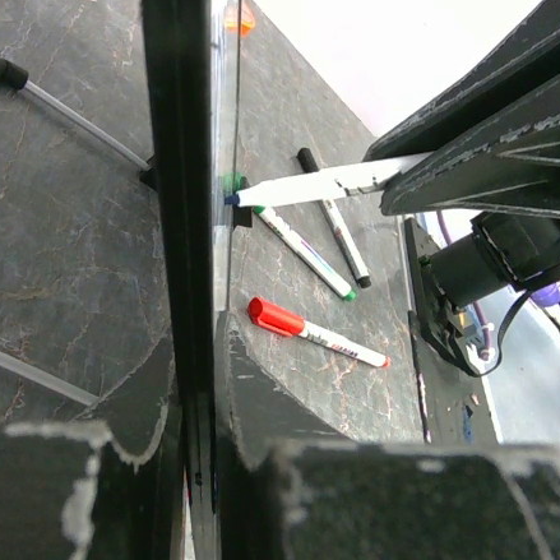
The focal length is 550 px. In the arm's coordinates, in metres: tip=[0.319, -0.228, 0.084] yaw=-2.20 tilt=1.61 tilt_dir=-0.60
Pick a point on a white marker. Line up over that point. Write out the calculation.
White marker: pixel (316, 259)
Where the gripper would land: (54, 428)
Gap right in the picture ≈ 0.179 m
Gap up in the picture ≈ 0.185 m
Picture right, in the arm's axes = (cos(yaw), sin(yaw)) = (cos(-2.20), sin(-2.20)) = (-0.589, -0.808)
Picture up, in the arm's axes = (-sin(yaw), cos(yaw)) = (0.808, -0.589)
Move = gap right * picture right + gap up * picture up = 0.179 * (-0.589, -0.808) + 0.185 * (0.808, -0.589) = (0.044, -0.254) m
Target = tip + move = (0.319, -0.228) + (0.044, -0.254) = (0.363, -0.482) m
Distance to move = sqrt(0.044^2 + (-0.254)^2) = 0.258 m
Lined up before the move (within 0.02 m)? 0.258 >= 0.02, so no
